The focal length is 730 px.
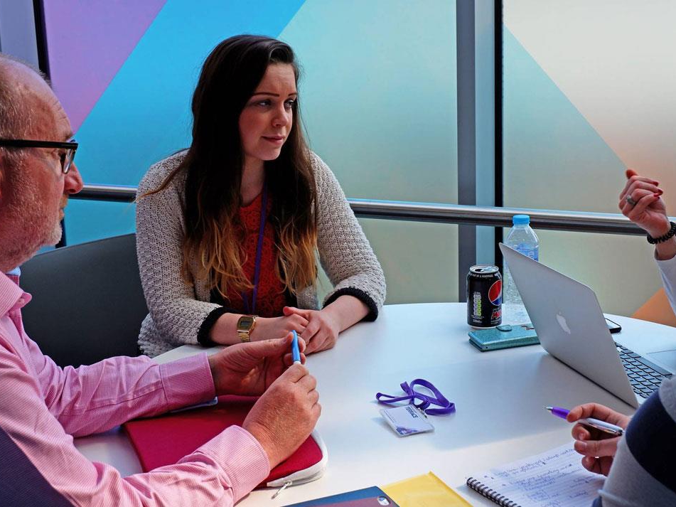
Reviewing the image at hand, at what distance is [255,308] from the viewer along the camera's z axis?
2082 millimetres

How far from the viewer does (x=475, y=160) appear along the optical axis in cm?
311

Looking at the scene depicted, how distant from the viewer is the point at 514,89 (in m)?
3.77

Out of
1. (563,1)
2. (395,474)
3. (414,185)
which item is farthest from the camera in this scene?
(414,185)

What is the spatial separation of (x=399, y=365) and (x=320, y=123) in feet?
9.91

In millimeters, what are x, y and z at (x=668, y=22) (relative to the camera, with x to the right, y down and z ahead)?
(1548, -1082, 3427)

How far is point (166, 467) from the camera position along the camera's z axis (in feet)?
3.63

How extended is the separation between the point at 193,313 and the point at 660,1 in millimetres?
2777

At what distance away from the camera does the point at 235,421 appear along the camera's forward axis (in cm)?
134

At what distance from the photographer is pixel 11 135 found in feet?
3.50

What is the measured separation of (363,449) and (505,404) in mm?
306

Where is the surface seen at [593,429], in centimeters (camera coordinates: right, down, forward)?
(40, 28, 116)

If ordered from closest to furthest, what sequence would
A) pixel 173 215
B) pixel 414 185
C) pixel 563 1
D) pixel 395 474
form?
pixel 395 474, pixel 173 215, pixel 563 1, pixel 414 185

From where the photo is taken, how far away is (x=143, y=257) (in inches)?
77.5

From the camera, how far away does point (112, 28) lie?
4509mm

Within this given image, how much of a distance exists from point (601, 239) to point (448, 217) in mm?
1507

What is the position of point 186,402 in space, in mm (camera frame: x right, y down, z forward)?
(-286, 281, 1393)

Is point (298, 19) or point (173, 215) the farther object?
point (298, 19)

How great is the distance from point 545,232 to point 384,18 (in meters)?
1.48

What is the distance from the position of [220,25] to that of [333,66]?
73 centimetres

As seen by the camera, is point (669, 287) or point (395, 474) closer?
point (395, 474)

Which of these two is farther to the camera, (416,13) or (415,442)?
(416,13)

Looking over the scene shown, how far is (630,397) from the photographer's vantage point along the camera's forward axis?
1.33 meters
